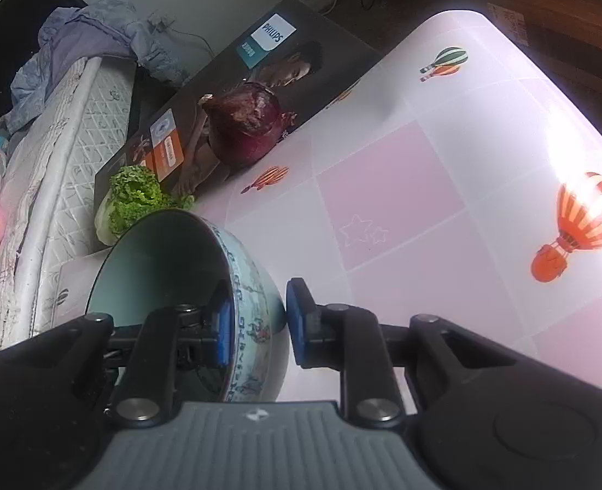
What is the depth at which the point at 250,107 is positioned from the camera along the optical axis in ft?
1.397

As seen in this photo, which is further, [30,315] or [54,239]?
[54,239]

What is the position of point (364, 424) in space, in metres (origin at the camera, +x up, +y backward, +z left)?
(-0.028, -0.058, -0.010)

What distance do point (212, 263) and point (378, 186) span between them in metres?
0.181

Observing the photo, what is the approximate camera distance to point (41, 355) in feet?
0.226

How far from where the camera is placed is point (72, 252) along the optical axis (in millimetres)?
761

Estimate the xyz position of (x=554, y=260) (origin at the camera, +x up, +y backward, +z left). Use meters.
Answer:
(-0.014, -0.215, -0.155)

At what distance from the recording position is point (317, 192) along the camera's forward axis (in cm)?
34.7

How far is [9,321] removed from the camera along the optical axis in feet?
1.805

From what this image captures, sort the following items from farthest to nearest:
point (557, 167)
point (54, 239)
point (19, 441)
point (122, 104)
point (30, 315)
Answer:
point (122, 104)
point (54, 239)
point (30, 315)
point (557, 167)
point (19, 441)

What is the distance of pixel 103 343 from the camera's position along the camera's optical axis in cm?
8.1

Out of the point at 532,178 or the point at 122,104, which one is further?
the point at 122,104

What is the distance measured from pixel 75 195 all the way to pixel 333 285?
77.3 centimetres

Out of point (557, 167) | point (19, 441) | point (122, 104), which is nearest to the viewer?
point (19, 441)

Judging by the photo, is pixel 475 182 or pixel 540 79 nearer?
pixel 475 182

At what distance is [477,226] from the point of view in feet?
0.840

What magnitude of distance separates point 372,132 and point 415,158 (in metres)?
0.053

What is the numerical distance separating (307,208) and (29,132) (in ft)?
3.620

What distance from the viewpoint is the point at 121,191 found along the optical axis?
20.02 inches

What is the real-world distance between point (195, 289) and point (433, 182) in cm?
19.3

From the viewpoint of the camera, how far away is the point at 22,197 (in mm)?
705

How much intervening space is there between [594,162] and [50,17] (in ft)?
5.671

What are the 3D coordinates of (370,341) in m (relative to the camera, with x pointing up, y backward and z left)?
(-0.021, -0.085, -0.015)
